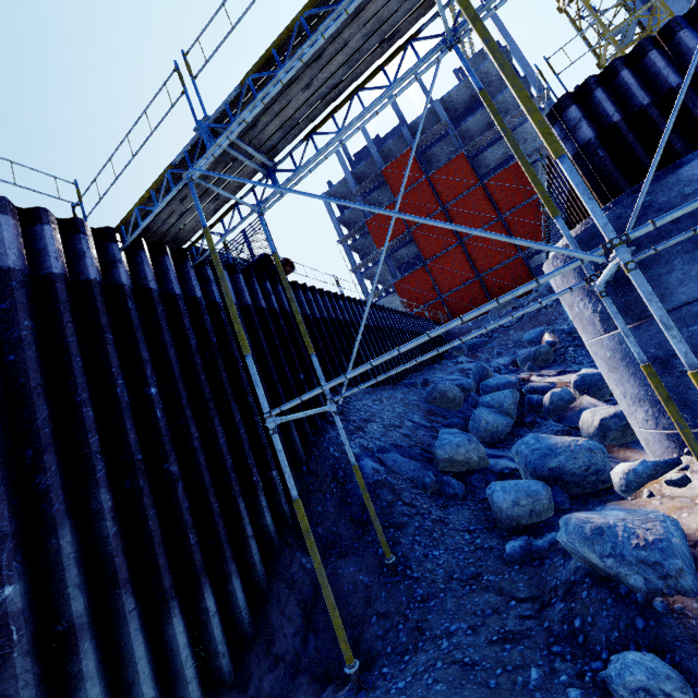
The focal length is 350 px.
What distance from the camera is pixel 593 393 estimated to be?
398 inches

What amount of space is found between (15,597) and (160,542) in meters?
1.52

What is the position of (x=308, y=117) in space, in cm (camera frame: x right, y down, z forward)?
(-69, -390, 587)

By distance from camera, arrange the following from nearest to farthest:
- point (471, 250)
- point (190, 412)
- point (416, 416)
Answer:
point (190, 412), point (416, 416), point (471, 250)

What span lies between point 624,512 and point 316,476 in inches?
216

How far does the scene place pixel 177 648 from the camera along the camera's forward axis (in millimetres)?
4520

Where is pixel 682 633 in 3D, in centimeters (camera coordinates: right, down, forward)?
(249, 212, 261)

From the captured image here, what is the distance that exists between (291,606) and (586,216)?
1130 centimetres

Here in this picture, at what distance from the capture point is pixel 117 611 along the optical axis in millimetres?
4234

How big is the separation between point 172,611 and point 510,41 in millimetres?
47712

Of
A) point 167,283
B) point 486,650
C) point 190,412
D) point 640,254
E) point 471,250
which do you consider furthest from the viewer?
point 471,250

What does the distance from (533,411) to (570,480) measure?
5.33 m

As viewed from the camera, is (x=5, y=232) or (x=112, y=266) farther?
(x=112, y=266)

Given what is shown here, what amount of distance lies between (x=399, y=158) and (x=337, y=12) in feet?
123

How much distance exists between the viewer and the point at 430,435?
9.16 meters

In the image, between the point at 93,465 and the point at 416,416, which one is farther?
the point at 416,416

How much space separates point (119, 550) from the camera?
4.46m

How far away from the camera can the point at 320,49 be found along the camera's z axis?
495 centimetres

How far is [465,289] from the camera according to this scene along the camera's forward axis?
33812 mm

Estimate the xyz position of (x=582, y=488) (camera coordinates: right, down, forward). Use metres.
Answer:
(3.75, 2.23, 5.60)

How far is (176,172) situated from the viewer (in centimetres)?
591

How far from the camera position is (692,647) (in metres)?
2.51

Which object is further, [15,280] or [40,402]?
[15,280]
